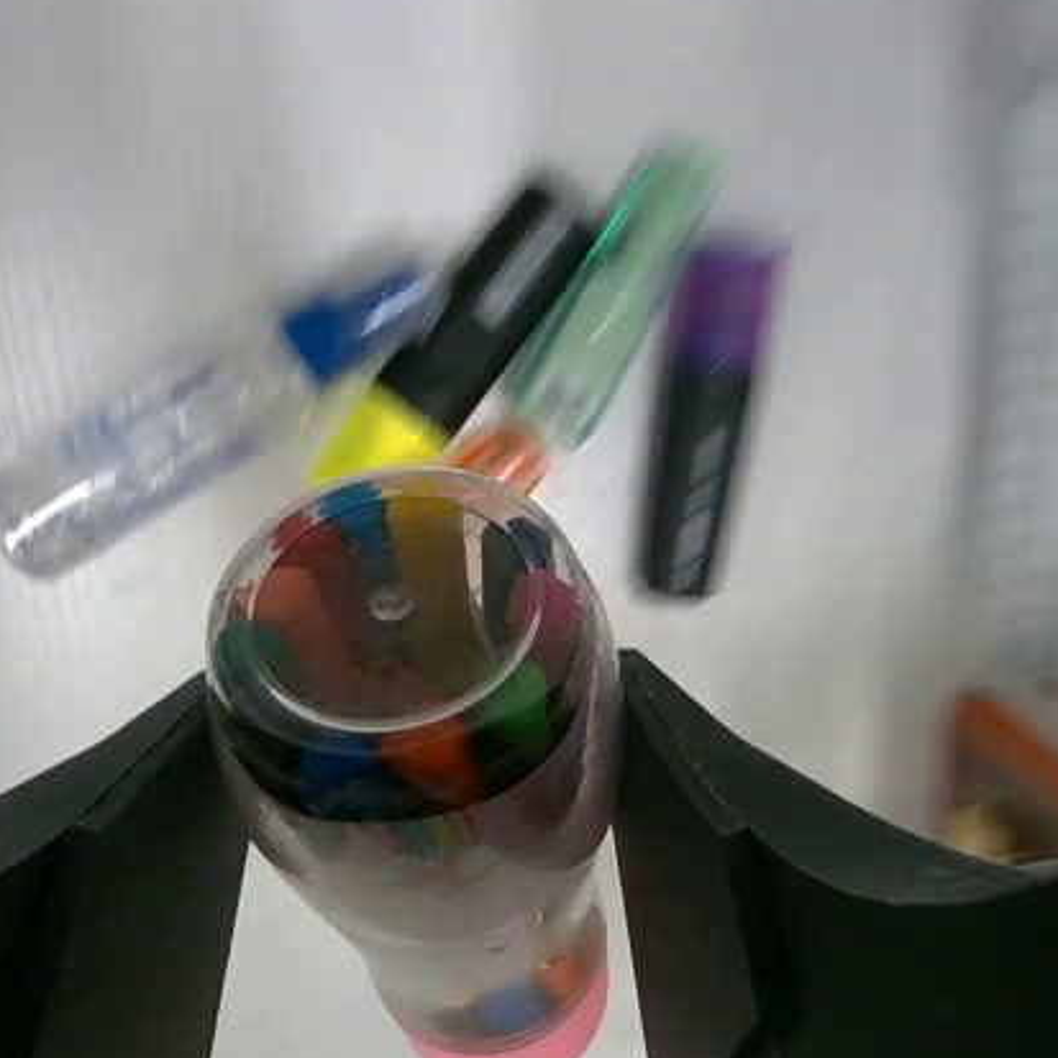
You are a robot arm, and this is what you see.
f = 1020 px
At its longest, the purple marker at (x=728, y=280) measures roughly 103 mm.
Seen from the camera, the yellow cap at (x=388, y=434) lies at a depth of 276 mm.
The purple marker at (x=728, y=280) is approximately 24 mm in width.
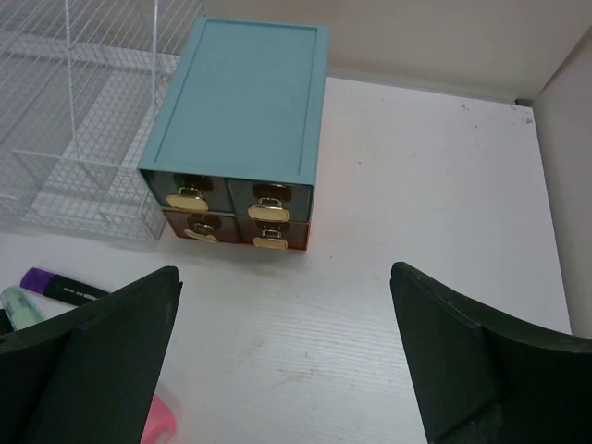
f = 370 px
Seen from the camera, the teal box at (x=233, y=145) lies at a depth of 345 mm.
The teal box at (x=233, y=145) is approximately 159 mm in width.
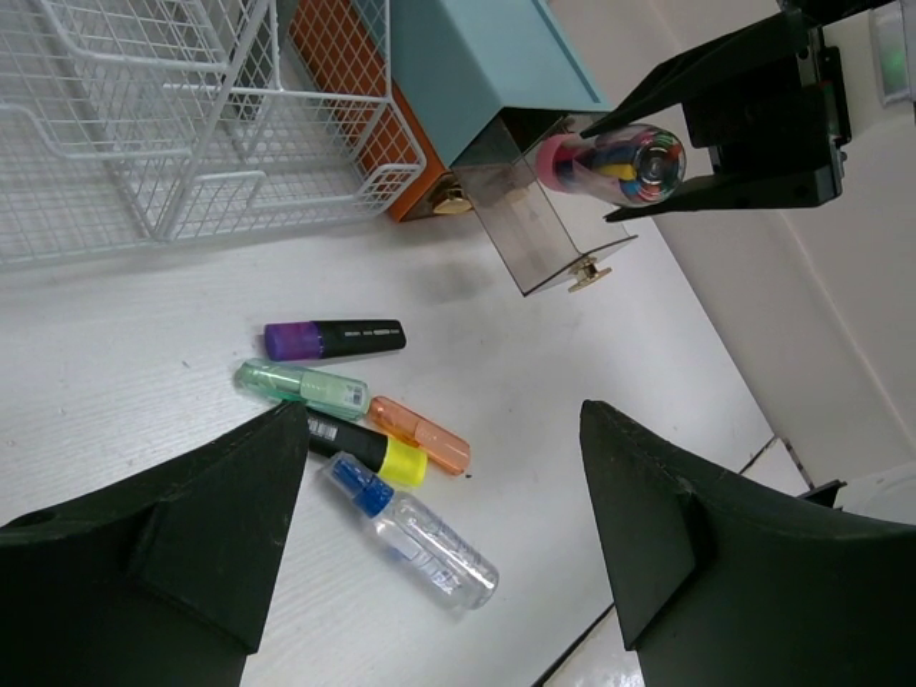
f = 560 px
Seen from the camera, the purple marker at (x=335, y=337) lies at a depth of 379 mm.
